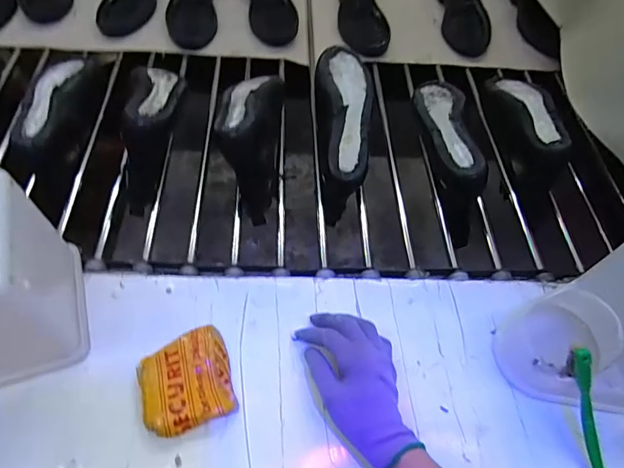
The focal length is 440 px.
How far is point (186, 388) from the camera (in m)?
0.44
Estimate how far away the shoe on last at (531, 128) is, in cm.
68.0
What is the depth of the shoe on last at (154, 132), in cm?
62.9
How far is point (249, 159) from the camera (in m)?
0.60
